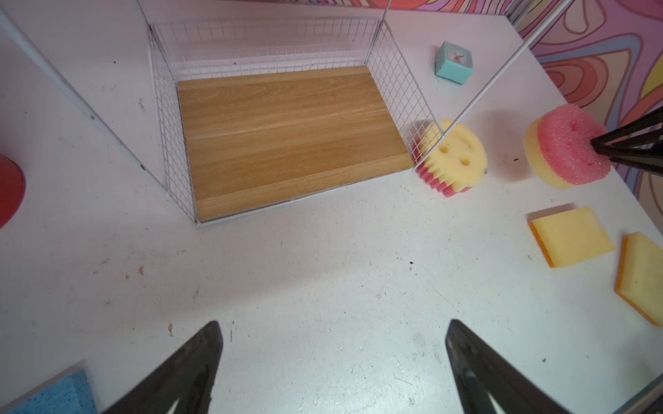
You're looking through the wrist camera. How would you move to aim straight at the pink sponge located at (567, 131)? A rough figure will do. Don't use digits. right by thirty-one centimetres, up by three centimetres
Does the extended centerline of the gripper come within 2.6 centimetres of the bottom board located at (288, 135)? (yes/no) no
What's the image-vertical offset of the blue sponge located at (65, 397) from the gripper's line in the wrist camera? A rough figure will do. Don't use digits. down by twelve centimetres
